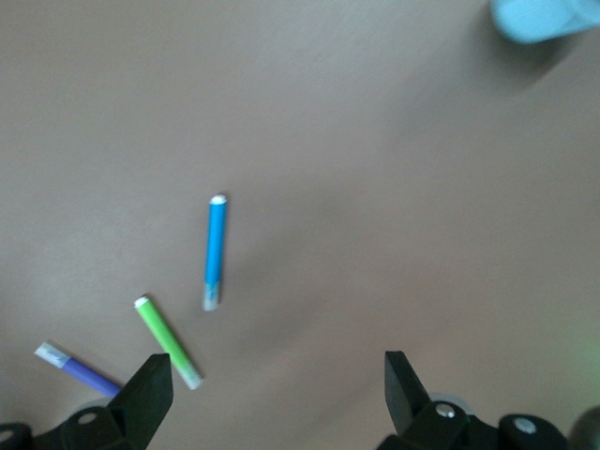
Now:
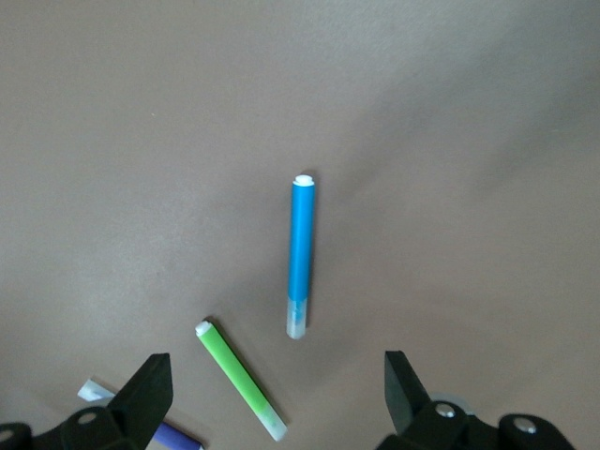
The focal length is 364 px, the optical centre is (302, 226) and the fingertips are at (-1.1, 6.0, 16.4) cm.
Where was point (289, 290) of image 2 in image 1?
[205, 276]
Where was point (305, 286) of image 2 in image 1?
[217, 273]
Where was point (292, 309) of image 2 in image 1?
[207, 289]
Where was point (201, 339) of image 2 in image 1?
[138, 310]
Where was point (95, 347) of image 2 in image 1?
[52, 315]
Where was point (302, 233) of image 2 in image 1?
[216, 238]
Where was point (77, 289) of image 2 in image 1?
[42, 269]
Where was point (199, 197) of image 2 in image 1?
[143, 205]
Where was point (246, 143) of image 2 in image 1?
[179, 170]
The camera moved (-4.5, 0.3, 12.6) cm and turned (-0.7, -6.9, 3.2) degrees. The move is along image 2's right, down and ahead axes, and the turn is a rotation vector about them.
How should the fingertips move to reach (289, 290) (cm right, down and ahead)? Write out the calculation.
Same point in image 1: (205, 276)
Lens distortion: small
With the camera's turn undone = (205, 276) rotated by (0.7, 6.9, -3.2) degrees = (254, 274)
Disparity in x = 254 - 289 = -35 px
Pixels from centre = 254 - 302 = -48 px
Depth = (focal length * move right - pixels from centre * move ahead) / disparity = (364 * (-4.5) - (-48) * 12.6) / (-35) = (-1638 - (-604.8)) / (-35) = -1033.2 / (-35) = 29.5 cm
Right of the camera = (x - centre x) * depth / focal length = (289 - 302) * 29.5 / 364 = -1.1 cm
Down from the camera = (y - centre y) * depth / focal length = (290 - 226) * 29.5 / 364 = 5.2 cm
Offset = (right, down, depth) - fingertips = (-1.1, 5.2, 29.5) - (-1.1, 6.0, 16.4) = (0.0, -0.8, 13.1) cm
Would the fingertips close on that exact spot? no
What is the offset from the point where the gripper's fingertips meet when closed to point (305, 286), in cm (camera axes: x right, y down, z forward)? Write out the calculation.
Same point in image 1: (217, 273)
Lens distortion: small
With the camera's turn undone = (217, 273) rotated by (0.7, 6.9, -3.2) degrees = (265, 271)
Disparity in x = 265 - 305 = -40 px
Pixels from centre = 265 - 302 = -37 px
Depth = (focal length * move right - pixels from centre * move ahead) / disparity = (364 * (-4.5) - (-37) * 12.6) / (-40) = (-1638 - (-466.2)) / (-40) = -1171.8 / (-40) = 29.3 cm
Right of the camera = (x - centre x) * depth / focal length = (305 - 302) * 29.3 / 364 = 0.2 cm
Down from the camera = (y - centre y) * depth / focal length = (286 - 226) * 29.3 / 364 = 4.8 cm
Offset = (right, down, depth) - fingertips = (0.2, 4.8, 29.3) - (-1.1, 6.0, 16.4) = (1.3, -1.2, 12.9) cm
Would the fingertips close on that exact spot? no
